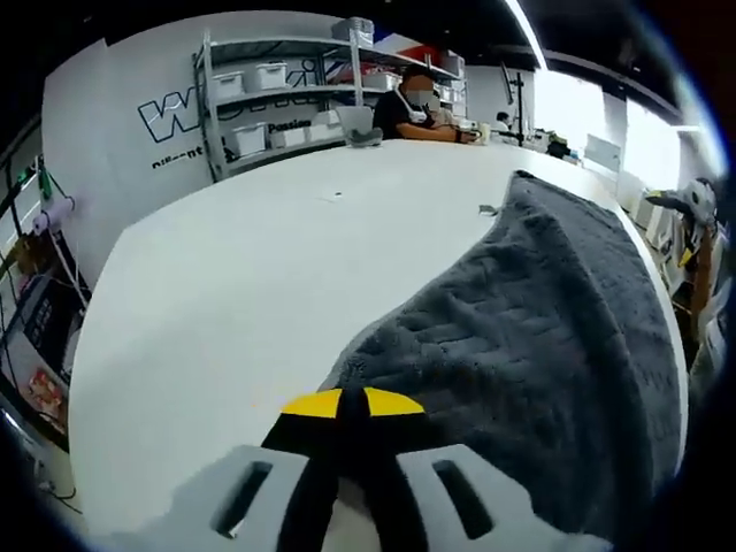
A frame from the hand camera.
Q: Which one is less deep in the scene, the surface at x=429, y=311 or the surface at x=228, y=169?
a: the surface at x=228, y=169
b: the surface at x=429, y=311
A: b
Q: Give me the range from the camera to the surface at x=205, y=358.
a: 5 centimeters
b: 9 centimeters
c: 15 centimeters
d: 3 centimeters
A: c
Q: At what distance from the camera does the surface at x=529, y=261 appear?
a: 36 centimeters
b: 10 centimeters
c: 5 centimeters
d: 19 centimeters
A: d
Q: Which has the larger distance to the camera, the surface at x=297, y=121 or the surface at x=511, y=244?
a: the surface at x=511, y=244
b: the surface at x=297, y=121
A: b
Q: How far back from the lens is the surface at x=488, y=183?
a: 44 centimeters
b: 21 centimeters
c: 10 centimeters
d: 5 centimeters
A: a
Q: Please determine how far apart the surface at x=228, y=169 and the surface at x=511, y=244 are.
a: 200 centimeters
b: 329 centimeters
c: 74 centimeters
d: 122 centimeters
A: a
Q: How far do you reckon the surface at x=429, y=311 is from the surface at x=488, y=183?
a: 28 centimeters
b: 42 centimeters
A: b
